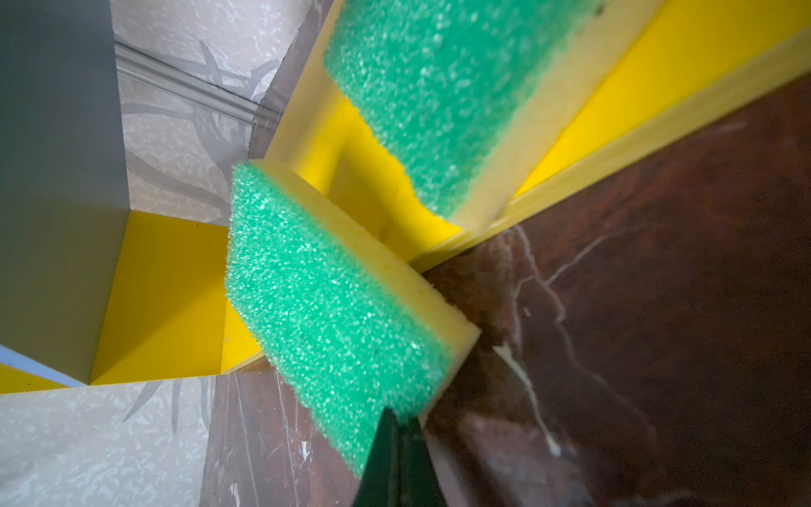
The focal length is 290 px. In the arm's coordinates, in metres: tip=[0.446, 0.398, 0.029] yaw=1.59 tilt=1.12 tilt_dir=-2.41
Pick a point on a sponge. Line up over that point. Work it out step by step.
Sponge: at (361, 336)
Going straight down, the gripper lands at: (392, 418)
Error right in the image ≈ 0.008 m (measured in the arm's xy plane; from this camera angle, the point appears left of the landing spot)
Error up in the image ≈ 0.024 m
Image right, in the arm's axes = (cos(yaw), sin(yaw)) = (cos(1.59), sin(1.59)) = (-0.019, 1.000)
Image up, in the arm's axes = (-sin(yaw), cos(yaw)) = (-1.000, -0.019)
Move = error right * image right + error up * image up = 0.008 * (-0.019, 1.000) + 0.024 * (-1.000, -0.019) = (-0.024, 0.008) m
Target = tip + move = (0.446, 0.398) + (-0.024, 0.008) = (0.422, 0.406) m
Distance to move = sqrt((-0.024)^2 + 0.008^2) = 0.025 m
Already lined up (within 0.02 m)? 0.025 >= 0.02, so no
